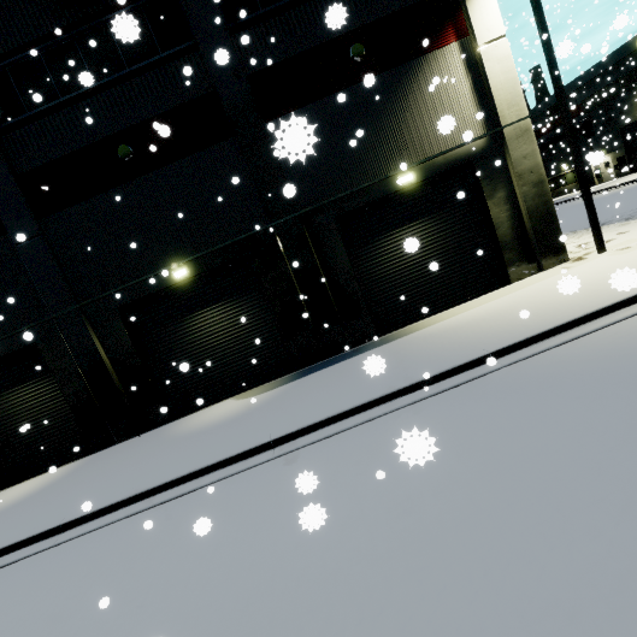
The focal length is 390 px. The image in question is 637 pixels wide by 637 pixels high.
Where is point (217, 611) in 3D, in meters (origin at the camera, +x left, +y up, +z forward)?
(1.19, -3.44, 4.20)

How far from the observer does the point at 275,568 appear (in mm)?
4564

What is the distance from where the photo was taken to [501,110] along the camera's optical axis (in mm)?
13214

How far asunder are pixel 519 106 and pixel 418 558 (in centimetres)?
1412

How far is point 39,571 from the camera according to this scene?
6654 mm

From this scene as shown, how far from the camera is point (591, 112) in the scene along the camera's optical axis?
140 ft

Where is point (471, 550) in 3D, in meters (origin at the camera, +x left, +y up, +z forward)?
(-1.54, -2.39, 3.85)

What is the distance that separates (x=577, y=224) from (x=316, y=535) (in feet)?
82.0

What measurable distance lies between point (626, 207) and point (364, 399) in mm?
22340

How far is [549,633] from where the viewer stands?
9.40 feet

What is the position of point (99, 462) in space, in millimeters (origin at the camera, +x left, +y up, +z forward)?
(6967, -4609, 11492)

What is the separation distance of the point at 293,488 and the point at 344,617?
9.25ft

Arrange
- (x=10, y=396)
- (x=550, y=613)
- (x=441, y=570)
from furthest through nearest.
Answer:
1. (x=10, y=396)
2. (x=441, y=570)
3. (x=550, y=613)

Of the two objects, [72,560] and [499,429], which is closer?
[499,429]

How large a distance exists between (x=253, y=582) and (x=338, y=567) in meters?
1.12

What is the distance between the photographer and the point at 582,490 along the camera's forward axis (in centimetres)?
413

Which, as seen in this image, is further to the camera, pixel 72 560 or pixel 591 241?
pixel 591 241

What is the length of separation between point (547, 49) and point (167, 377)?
15805 millimetres

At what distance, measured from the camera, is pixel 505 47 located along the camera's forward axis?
1306 centimetres

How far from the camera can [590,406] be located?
559 centimetres

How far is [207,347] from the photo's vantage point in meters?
13.5

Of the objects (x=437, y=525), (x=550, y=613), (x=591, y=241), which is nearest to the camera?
(x=550, y=613)

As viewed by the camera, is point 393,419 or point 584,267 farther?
point 584,267
